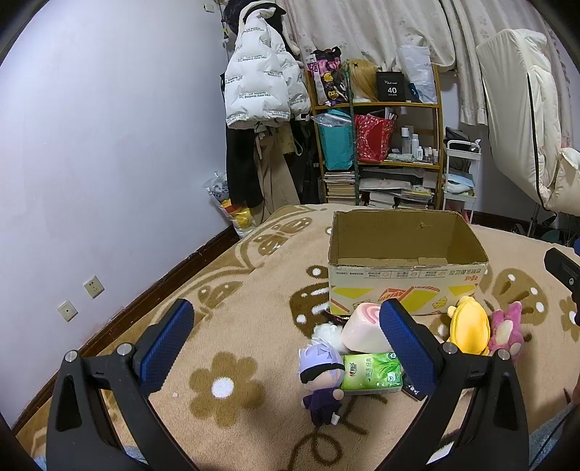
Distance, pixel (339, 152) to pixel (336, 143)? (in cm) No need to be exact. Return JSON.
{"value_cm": 5}
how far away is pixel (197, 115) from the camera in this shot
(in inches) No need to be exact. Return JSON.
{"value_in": 43}
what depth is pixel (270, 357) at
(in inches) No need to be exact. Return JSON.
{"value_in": 11}
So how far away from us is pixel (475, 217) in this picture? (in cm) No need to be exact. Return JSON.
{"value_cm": 110}
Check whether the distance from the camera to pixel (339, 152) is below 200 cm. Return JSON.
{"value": true}
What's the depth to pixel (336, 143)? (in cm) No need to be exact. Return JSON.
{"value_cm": 106}
